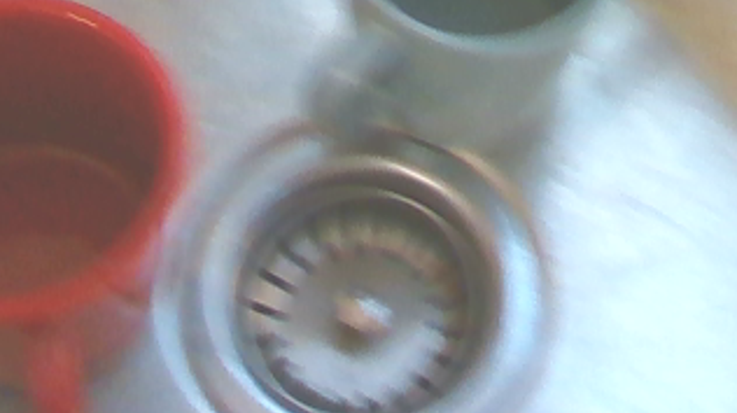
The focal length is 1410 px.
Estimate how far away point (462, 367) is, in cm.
44.6
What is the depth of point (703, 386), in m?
0.45
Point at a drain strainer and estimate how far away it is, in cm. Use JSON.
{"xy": [358, 295], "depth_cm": 46.3}
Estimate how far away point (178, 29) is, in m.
0.48
